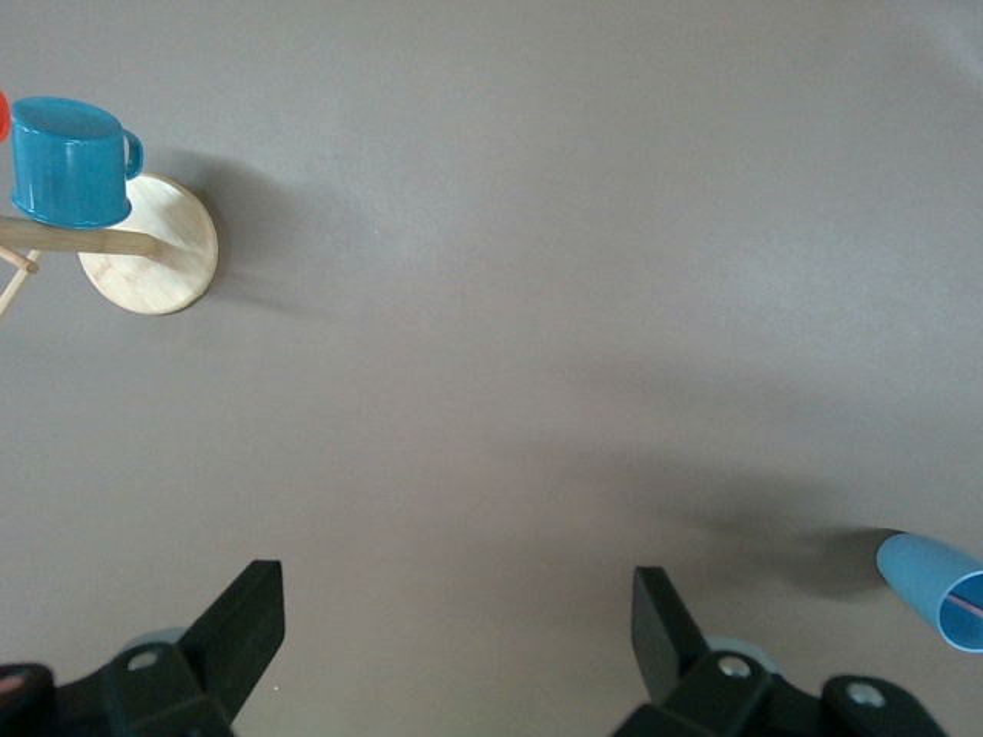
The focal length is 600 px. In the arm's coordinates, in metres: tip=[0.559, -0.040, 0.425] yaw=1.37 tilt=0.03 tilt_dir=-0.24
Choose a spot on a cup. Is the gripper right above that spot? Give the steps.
Cup: at (77, 157)
Where the gripper would land: (487, 386)
Gap right in the image ≈ -0.276 m
Gap up in the image ≈ 0.190 m
Image right, in the arm's axes = (cos(yaw), sin(yaw)) = (cos(1.37), sin(1.37)) = (0.199, 0.980)
Image up, in the arm's axes = (-sin(yaw), cos(yaw)) = (-0.980, 0.199)
Move = gap right × image right + gap up × image up = -0.276 × (0.199, 0.980) + 0.190 × (-0.980, 0.199) = (-0.241, -0.233) m
Goal = tip + move = (0.559, -0.040) + (-0.241, -0.233) = (0.318, -0.273) m
Length of the move = √((-0.241)² + (-0.233)²) = 0.335 m
Lined up (within 0.02 m)? 0.335 ≥ 0.02, so no
